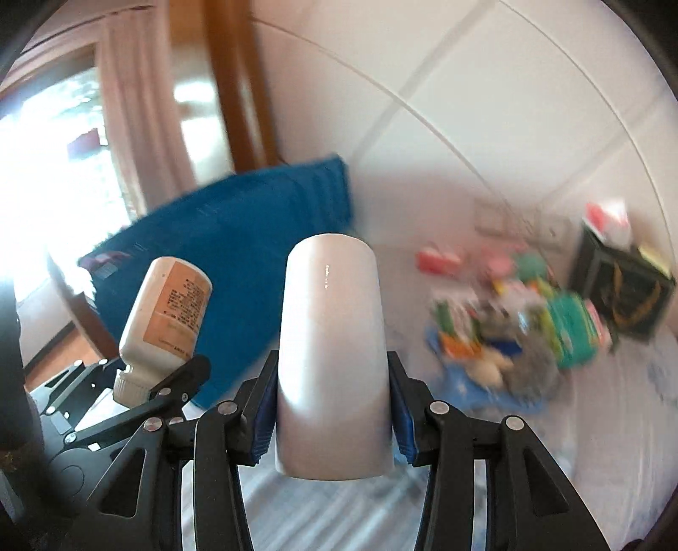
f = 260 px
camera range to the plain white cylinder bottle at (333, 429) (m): 0.079
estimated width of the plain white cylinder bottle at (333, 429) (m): 0.042
